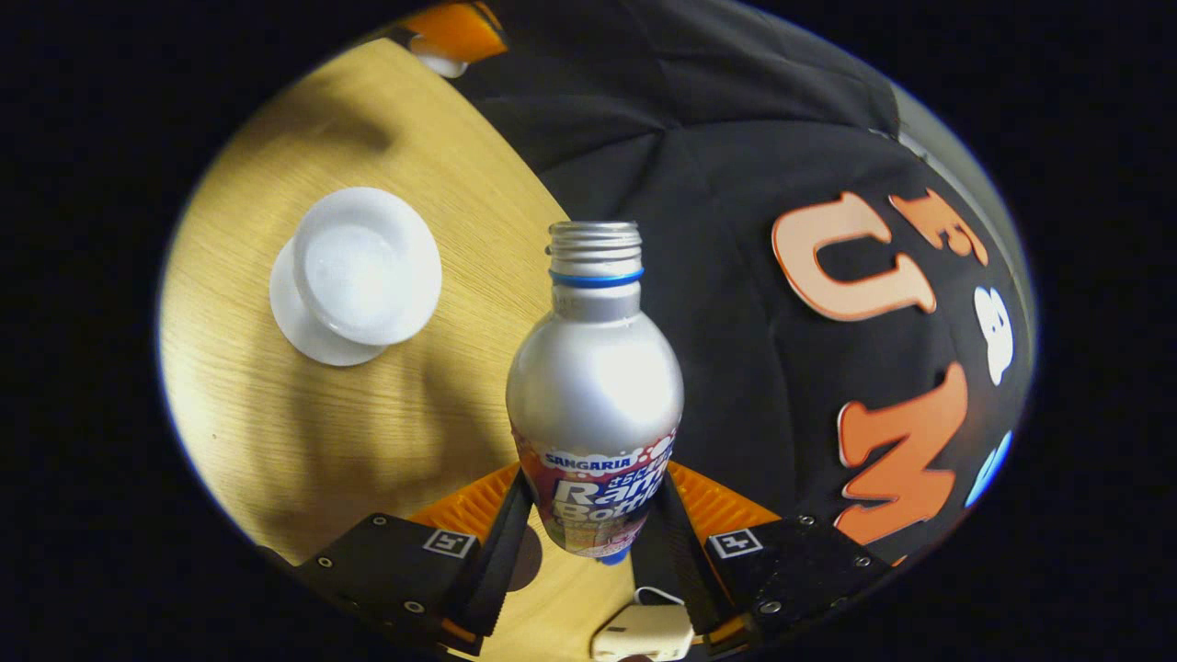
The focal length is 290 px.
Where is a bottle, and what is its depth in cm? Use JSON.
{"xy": [594, 380], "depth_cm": 7.7}
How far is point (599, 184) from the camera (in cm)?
60.5
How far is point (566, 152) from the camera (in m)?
0.564
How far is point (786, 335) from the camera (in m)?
0.369
